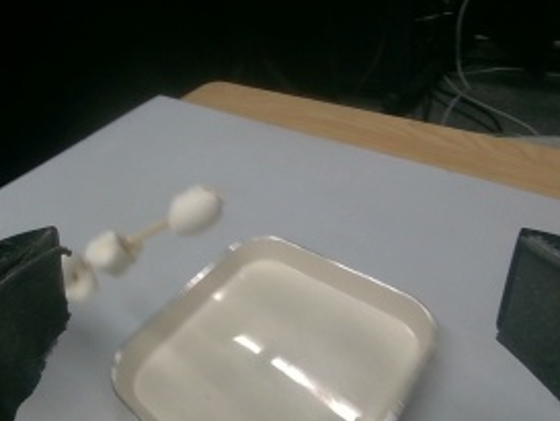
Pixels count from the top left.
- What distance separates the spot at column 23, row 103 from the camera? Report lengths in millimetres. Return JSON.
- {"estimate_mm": 818}
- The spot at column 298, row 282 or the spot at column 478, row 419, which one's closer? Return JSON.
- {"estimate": "spot at column 478, row 419"}
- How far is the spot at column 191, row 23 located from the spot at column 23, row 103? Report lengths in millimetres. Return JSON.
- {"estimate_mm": 555}
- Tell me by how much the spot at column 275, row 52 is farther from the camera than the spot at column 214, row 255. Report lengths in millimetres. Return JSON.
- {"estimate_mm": 1103}
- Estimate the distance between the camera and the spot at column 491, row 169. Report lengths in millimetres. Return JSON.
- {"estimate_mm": 408}
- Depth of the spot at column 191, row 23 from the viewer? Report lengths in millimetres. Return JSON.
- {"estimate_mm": 1208}
